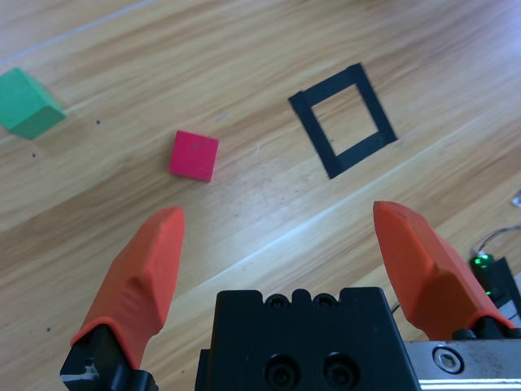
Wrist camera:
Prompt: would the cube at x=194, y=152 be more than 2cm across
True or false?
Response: true

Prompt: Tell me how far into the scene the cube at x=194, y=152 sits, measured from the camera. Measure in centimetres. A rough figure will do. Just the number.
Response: 30

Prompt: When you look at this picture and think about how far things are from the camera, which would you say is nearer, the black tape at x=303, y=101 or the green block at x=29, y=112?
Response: green block

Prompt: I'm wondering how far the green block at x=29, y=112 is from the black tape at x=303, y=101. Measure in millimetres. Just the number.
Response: 263

